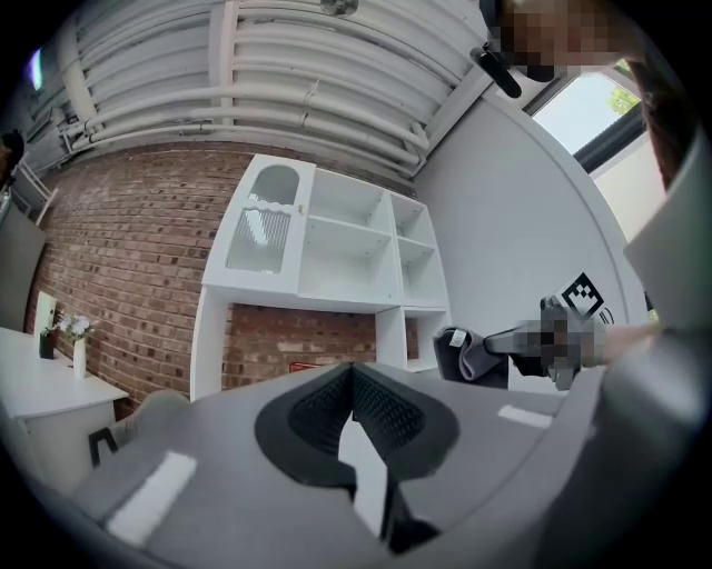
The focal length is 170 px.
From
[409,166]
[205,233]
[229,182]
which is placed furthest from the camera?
[409,166]

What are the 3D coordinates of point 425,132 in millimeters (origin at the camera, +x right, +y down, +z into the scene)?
(674, -1428, 1206)

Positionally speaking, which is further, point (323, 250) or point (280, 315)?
point (323, 250)

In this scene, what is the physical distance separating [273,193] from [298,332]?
24.77 inches

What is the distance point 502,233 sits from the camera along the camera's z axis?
79.3 cm

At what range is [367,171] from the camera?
4.646 ft

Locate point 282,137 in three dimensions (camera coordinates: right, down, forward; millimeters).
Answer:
(-591, -1193, 1053)

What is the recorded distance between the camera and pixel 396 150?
46.04 inches

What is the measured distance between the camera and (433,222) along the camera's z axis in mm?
1338

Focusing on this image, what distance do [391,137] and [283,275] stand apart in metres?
1.521

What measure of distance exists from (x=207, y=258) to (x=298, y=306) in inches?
22.62

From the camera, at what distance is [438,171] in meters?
1.288

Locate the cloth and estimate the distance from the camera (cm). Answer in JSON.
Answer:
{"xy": [465, 356], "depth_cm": 21.0}

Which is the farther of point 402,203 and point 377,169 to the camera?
point 377,169

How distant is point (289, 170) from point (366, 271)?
2.119 feet

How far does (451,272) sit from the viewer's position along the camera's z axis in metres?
1.132

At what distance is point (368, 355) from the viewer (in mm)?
864

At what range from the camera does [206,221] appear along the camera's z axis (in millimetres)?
743
